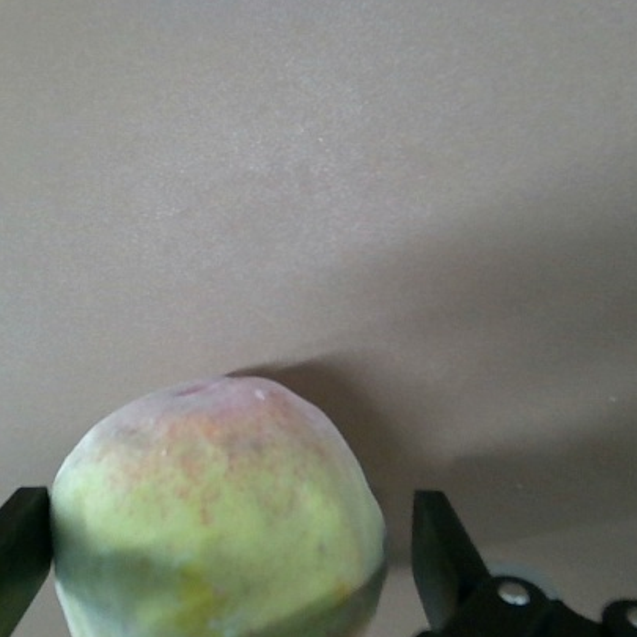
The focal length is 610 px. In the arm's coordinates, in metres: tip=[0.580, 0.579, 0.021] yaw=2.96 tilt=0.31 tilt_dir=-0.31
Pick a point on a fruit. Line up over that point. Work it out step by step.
Fruit: pixel (220, 524)
Where the gripper would land: (239, 503)
Gap right in the image ≈ 0.008 m, after correcting for the viewing angle (in raw pixels, the point is left of the landing spot)
Gap up in the image ≈ 0.011 m, after correcting for the viewing angle (in raw pixels, the point is below the landing spot)
Image right, in the arm's axes = (cos(yaw), sin(yaw)) = (cos(2.96), sin(2.96)) = (-0.984, 0.181)
Image up, in the arm's axes = (-sin(yaw), cos(yaw)) = (-0.181, -0.984)
Move = gap right · image right + gap up · image up = 0.008 · (-0.984, 0.181) + 0.011 · (-0.181, -0.984) = (-0.010, -0.009) m
Target = tip + move = (0.580, 0.579) + (-0.010, -0.009) = (0.570, 0.570) m
Length of the move = √((-0.010)² + (-0.009)²) = 0.013 m
Lined up before moving (within 0.02 m)? 0.013 < 0.02, so yes
